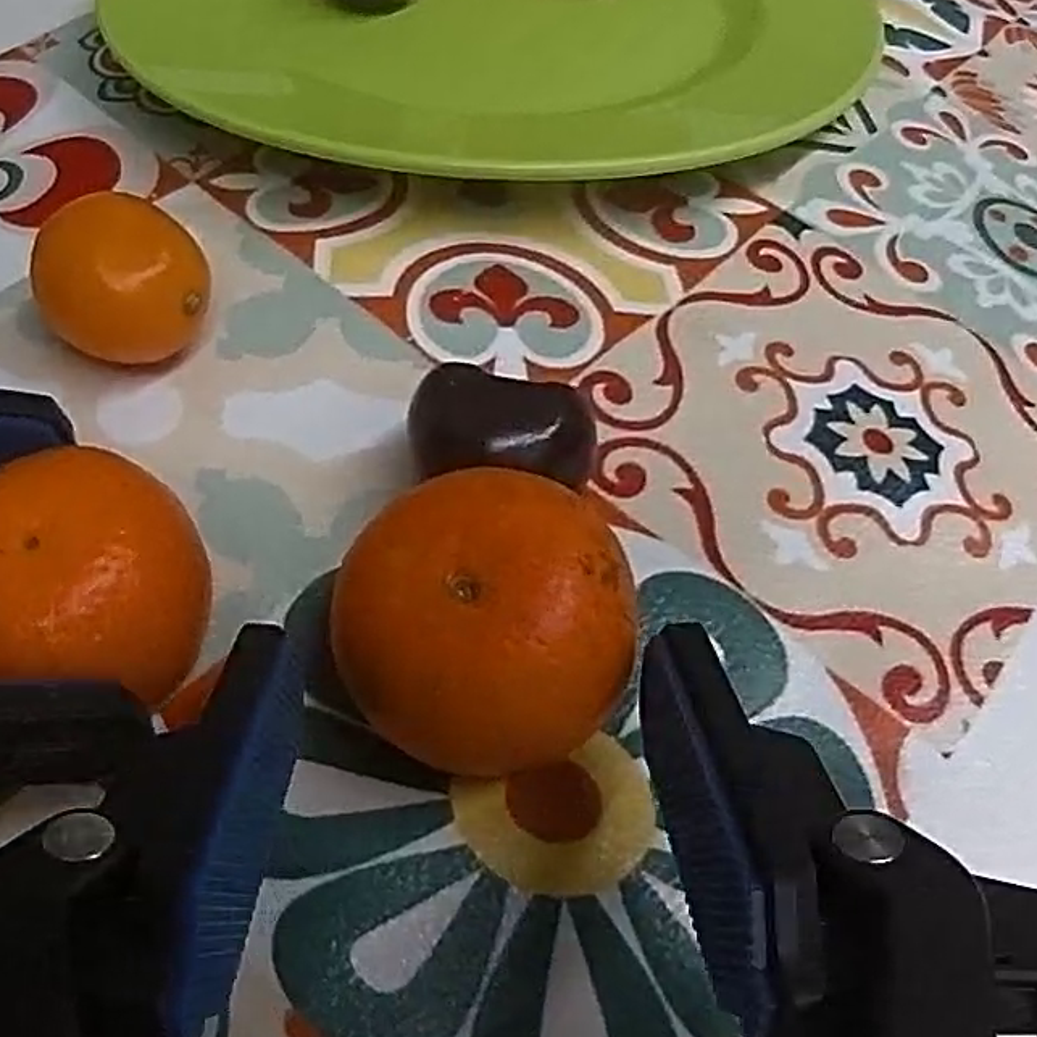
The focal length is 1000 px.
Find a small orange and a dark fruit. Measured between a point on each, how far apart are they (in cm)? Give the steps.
Small orange: at (487, 597), depth ≈ 11.5 cm
Dark fruit: at (470, 415), depth ≈ 14.9 cm
Offset across the image ≈ 2.0 cm
Depth offset = 14.9 - 11.5 = 3.4 cm
Distance = √(offset across the image² + depth offset²) = √(2.0² + 3.4²) = 3.9 cm
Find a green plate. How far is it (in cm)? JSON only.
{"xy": [739, 44], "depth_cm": 24.9}
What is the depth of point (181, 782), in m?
0.09
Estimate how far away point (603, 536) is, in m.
0.12
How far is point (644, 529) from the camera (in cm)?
16.0
